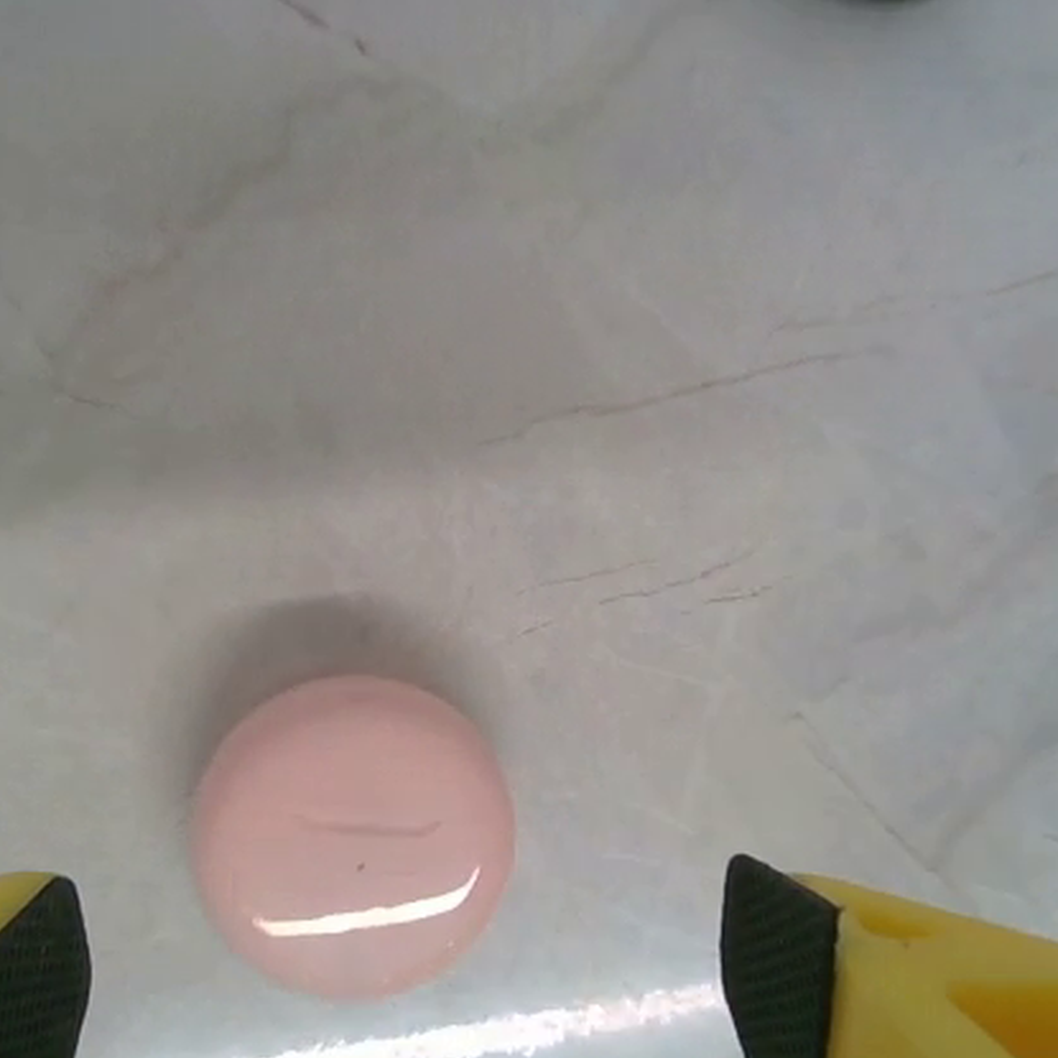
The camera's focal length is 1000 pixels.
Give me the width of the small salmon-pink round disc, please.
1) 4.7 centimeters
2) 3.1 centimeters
1
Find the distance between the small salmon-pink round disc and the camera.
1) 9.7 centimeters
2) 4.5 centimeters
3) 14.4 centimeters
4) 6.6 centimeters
3
